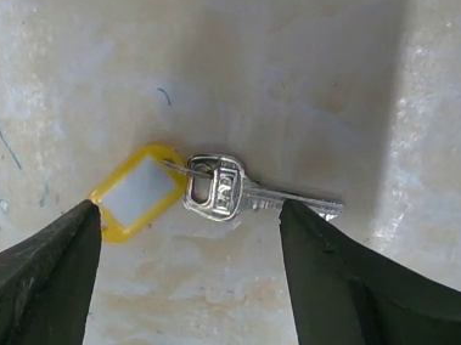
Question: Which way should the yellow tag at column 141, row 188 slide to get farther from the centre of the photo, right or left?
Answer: left

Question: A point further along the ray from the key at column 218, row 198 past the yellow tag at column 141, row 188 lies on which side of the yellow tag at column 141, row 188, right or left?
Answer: left

